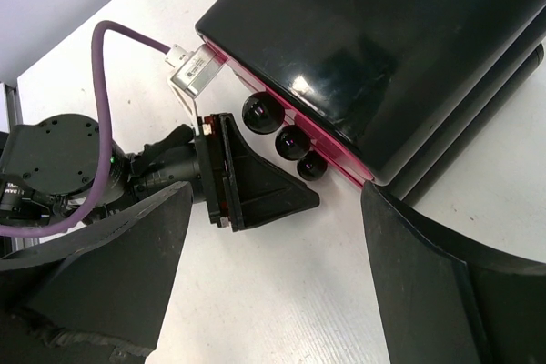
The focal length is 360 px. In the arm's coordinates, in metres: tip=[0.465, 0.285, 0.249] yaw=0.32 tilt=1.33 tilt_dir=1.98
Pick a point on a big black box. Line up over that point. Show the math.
Big black box: at (409, 37)
Spot straight below the gripper: (364, 260)
Gap right in the picture: about 0.063 m
Gap up in the picture: about 0.092 m
Picture right, in the arm's axes = (cos(yaw), sin(yaw)) = (cos(0.32), sin(0.32)) = (0.949, 0.315)
Picture up, in the arm's axes = (-sin(yaw), cos(yaw)) = (-0.315, 0.949)
Move = gap right * picture right + gap up * picture up = 0.063 * (0.949, 0.315) + 0.092 * (-0.315, 0.949) = (0.031, 0.107) m
New position = tip + move = (0.465, 0.285) + (0.031, 0.107) = (0.496, 0.392) m
Distance to move = sqrt(0.031^2 + 0.107^2) = 0.111 m
Lined up before moving (within 0.02 m)? 0.111 >= 0.02, so no
